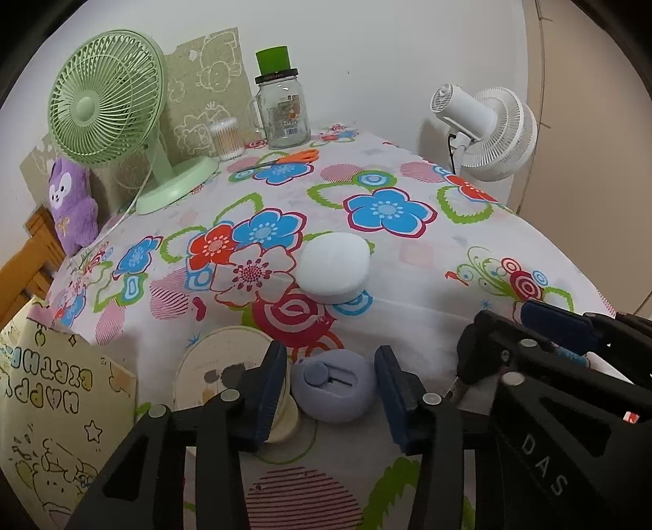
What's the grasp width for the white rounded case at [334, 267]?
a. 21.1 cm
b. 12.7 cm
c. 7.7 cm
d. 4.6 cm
d
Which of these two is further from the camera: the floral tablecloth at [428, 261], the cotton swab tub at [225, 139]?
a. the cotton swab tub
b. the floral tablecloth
a
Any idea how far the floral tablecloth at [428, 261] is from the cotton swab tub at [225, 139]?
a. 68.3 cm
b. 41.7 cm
b
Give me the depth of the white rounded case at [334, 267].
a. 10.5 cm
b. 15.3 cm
b
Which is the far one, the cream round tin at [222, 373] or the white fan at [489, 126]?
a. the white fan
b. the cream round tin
a
